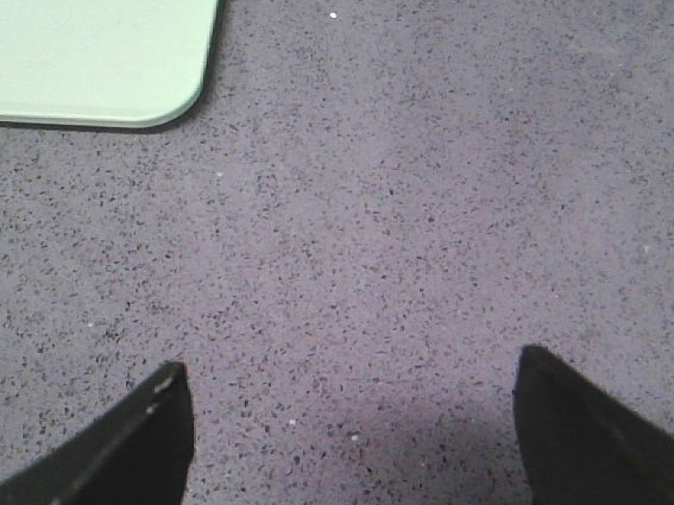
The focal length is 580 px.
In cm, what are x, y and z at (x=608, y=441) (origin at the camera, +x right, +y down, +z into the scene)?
(3.7, 2.5, 7.9)

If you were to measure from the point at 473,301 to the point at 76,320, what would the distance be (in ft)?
0.612

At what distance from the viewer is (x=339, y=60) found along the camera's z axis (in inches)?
14.16

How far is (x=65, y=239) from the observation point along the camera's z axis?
0.295 metres

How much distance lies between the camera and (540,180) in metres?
0.320

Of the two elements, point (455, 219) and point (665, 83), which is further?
point (665, 83)

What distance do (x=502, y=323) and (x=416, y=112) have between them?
136mm

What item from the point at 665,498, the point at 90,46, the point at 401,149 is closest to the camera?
the point at 665,498

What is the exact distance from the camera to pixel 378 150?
32.7 cm

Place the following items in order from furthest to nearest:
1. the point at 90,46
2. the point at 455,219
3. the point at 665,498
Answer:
1. the point at 90,46
2. the point at 455,219
3. the point at 665,498

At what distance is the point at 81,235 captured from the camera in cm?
29.6

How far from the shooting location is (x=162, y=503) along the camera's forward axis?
97 mm

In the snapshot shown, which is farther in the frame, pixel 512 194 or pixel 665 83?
pixel 665 83

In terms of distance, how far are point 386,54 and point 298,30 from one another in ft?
0.192

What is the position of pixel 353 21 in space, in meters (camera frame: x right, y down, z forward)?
(0.011, -0.149, 0.377)

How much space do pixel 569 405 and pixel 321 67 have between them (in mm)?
303

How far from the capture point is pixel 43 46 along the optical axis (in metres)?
0.354

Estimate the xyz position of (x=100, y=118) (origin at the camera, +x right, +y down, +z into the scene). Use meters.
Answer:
(-0.127, -0.072, 0.318)

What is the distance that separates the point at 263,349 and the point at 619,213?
0.201m

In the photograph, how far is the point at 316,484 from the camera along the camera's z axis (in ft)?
0.796

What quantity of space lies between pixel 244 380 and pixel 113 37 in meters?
0.231

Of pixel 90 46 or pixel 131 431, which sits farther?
pixel 90 46

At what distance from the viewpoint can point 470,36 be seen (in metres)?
0.373
